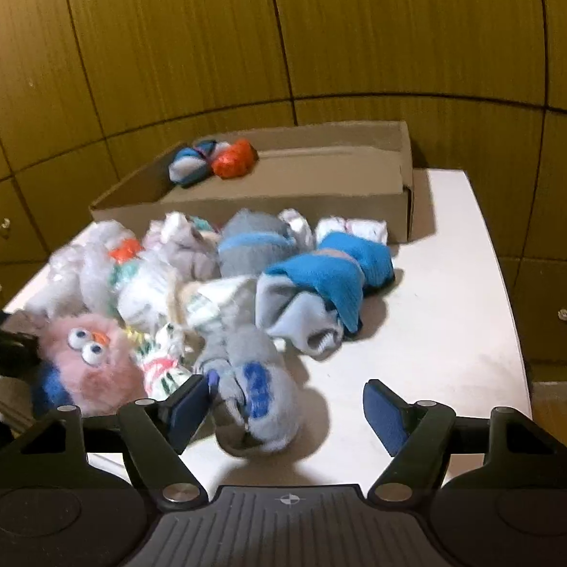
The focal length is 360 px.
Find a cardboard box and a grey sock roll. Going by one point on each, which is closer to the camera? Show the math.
Cardboard box: pixel (334, 168), depth ≈ 39.2 cm
Grey sock roll: pixel (289, 312), depth ≈ 17.8 cm
Depths: 17.8 < 39.2
Closer to the camera: grey sock roll
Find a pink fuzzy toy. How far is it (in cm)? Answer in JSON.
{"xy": [88, 347], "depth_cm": 17.5}
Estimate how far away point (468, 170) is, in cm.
40.2
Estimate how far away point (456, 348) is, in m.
0.180
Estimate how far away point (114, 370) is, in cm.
17.5
